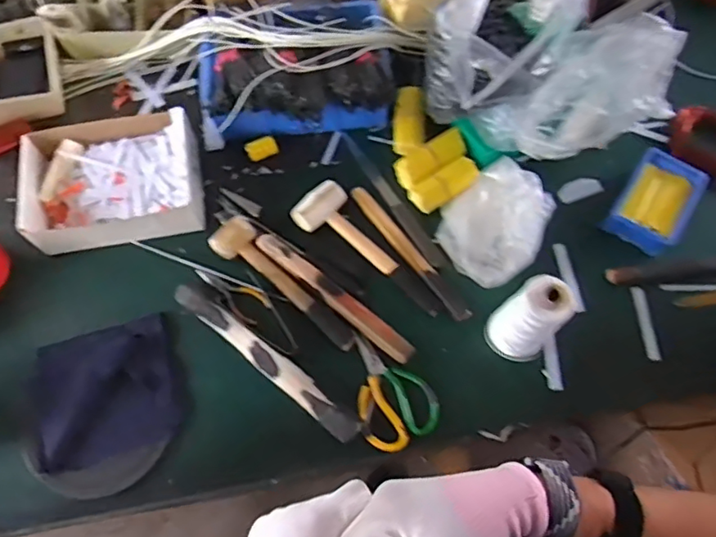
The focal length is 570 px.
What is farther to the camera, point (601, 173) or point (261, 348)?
point (601, 173)

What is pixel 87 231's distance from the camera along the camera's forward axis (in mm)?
849

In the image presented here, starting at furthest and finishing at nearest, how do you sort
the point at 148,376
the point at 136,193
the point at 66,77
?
the point at 66,77 → the point at 136,193 → the point at 148,376

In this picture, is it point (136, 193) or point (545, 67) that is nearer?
point (545, 67)

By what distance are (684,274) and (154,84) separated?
0.932m

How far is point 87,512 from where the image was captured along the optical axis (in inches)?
29.17

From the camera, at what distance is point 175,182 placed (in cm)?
88.0

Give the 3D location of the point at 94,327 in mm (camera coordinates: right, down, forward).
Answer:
(-377, 84, 819)

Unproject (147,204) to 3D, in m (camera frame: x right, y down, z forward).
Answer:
(-0.319, -0.097, 0.867)

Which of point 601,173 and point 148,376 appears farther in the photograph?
point 601,173

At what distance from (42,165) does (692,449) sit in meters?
1.202

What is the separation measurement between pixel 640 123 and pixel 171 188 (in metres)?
0.780

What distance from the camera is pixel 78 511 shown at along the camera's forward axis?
740 millimetres

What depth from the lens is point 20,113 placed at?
94.5 centimetres

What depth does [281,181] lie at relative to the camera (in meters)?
0.951

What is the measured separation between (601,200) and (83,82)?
0.911 meters

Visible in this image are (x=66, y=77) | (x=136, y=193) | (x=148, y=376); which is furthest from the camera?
(x=66, y=77)

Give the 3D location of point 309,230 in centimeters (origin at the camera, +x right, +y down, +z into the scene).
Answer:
(-7.3, -5.8, 86.8)

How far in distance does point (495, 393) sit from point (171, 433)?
0.449 metres

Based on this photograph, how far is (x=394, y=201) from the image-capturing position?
0.910m

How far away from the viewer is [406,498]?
14.87 inches

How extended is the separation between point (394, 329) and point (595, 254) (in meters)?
0.346

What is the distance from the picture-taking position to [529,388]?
820 mm
